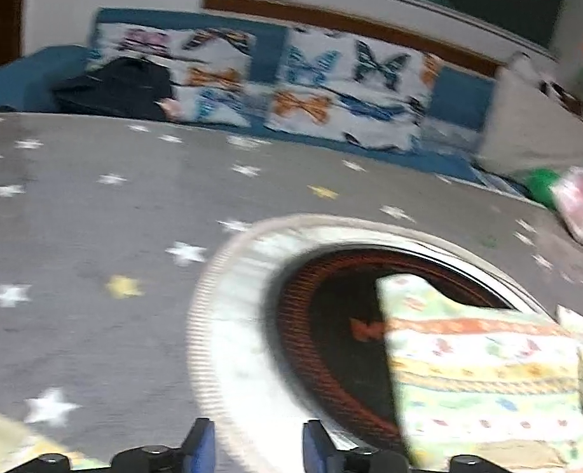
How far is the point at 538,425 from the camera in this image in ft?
0.862

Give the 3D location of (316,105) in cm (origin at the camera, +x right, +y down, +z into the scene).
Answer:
(9.9, -49.9, 174.7)

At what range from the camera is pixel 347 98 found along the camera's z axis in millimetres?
1757

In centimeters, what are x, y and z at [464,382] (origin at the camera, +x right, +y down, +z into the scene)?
(11.5, 9.2, 28.6)

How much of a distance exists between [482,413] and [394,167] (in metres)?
0.393

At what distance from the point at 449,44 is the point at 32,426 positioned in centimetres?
248.4

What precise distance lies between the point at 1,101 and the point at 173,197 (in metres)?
1.020

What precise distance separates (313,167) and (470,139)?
1649 mm

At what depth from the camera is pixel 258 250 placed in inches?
14.46

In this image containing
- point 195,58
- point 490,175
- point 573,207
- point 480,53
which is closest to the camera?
point 573,207

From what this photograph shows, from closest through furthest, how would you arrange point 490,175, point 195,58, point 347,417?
point 347,417 < point 195,58 < point 490,175

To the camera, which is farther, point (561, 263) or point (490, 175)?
point (490, 175)

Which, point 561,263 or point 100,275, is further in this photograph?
point 561,263

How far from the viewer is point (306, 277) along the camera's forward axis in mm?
353

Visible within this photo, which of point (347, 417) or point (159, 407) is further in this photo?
point (347, 417)

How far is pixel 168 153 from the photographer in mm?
499

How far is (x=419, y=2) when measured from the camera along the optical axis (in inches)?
91.13

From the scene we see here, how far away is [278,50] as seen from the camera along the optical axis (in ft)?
5.761

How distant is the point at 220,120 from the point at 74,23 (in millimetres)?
874

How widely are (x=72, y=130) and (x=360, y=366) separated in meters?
0.441

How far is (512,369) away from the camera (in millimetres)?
306

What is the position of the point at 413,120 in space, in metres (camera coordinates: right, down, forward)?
(0.486, -0.474, 1.813)

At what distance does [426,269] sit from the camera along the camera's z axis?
0.406 metres
